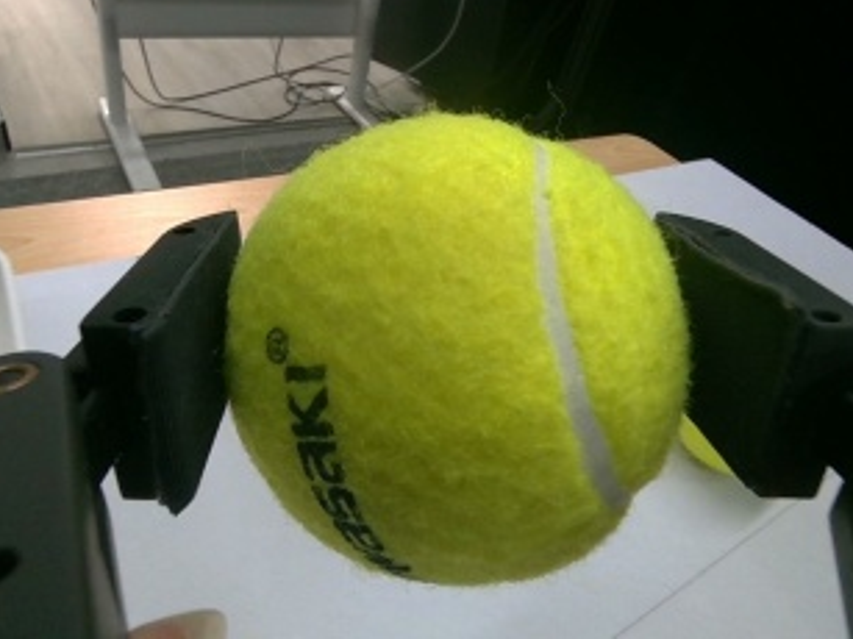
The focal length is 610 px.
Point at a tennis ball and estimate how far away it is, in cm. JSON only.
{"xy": [457, 340], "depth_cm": 6.0}
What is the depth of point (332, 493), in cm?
6.7
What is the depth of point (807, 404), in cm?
7.6
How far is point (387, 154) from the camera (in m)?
0.071
